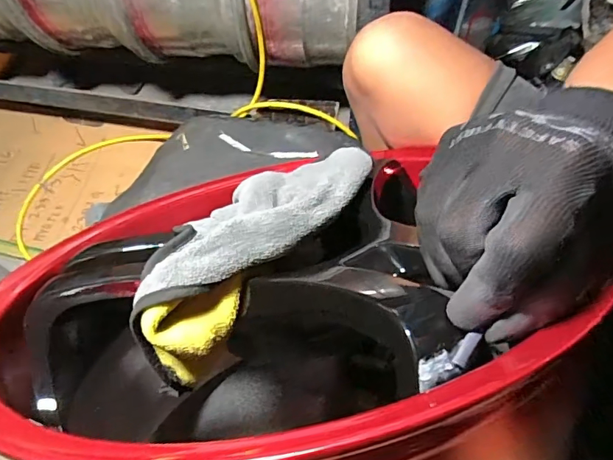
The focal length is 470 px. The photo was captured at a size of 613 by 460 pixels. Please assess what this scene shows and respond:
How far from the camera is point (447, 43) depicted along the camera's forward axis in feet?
1.61

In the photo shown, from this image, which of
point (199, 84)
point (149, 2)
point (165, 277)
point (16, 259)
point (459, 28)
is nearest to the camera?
point (165, 277)

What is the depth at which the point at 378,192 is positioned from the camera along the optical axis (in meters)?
0.46

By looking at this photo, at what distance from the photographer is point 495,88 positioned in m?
0.48

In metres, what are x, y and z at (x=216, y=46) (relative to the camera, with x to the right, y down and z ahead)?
(-0.177, -0.359, 0.914)

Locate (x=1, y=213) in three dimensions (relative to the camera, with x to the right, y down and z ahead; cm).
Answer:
(-67.4, -3.7, 103.1)

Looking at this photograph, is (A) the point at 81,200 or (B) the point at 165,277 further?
(A) the point at 81,200

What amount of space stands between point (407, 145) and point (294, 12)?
37.7 centimetres

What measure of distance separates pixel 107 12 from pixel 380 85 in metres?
0.60

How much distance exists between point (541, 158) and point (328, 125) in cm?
71.1

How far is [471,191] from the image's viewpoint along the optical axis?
0.651 feet

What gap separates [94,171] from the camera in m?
1.07

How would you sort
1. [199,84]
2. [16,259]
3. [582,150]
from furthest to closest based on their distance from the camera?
[199,84] > [16,259] > [582,150]

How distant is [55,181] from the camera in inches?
42.21

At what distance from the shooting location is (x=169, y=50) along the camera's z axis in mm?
938

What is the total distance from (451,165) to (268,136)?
65.8cm

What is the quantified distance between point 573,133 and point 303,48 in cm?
73.1

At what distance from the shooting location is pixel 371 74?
0.49m

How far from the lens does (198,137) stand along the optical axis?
0.87 m

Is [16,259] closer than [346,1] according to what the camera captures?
No

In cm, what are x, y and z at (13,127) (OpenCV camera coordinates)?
(-71.8, -25.2, 114.1)

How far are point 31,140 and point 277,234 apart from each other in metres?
1.06

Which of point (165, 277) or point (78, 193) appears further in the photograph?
point (78, 193)
